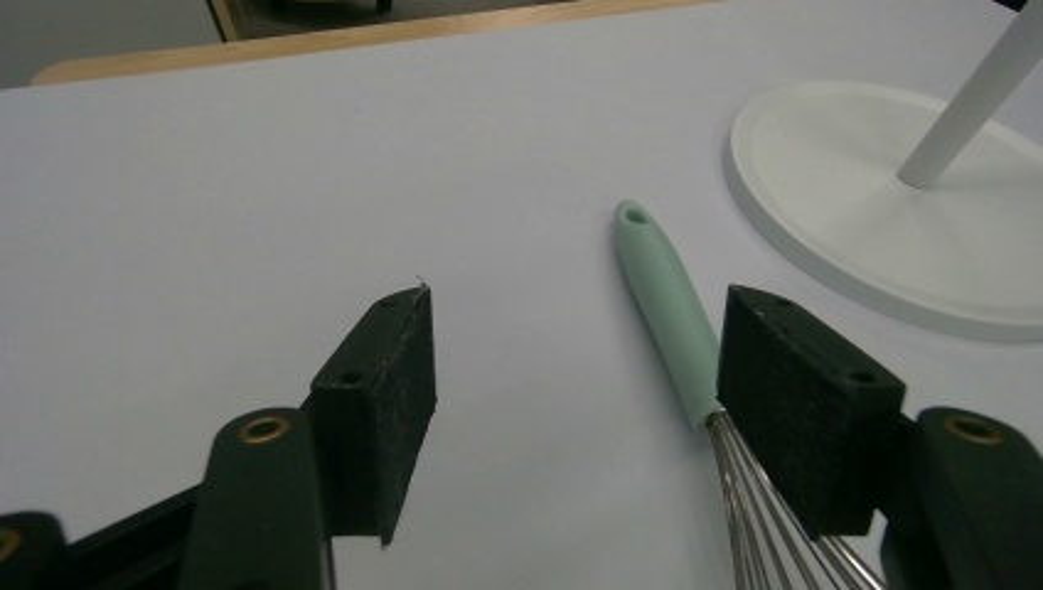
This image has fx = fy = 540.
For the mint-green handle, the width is 0.9 inches.
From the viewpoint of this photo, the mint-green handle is 8.4 inches away.
